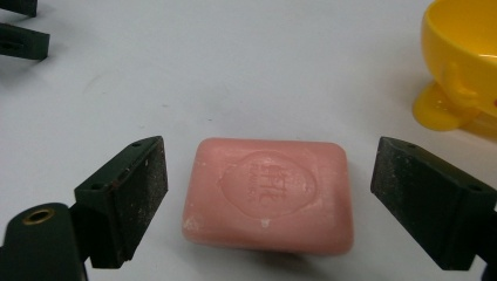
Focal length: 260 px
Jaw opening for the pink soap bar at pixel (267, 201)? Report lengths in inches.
Roughly 2.0 inches.
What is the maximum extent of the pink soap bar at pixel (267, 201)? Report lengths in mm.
About 74 millimeters.
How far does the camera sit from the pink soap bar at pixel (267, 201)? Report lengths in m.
It's roughly 0.114 meters from the lens.
